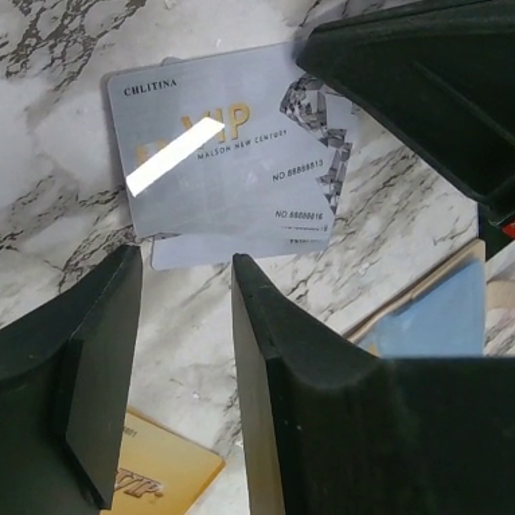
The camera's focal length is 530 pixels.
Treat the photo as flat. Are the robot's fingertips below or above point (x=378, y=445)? Above.
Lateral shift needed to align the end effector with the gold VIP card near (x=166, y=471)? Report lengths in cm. Left: 1.0 centimeters.
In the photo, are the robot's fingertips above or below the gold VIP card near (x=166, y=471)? Above.
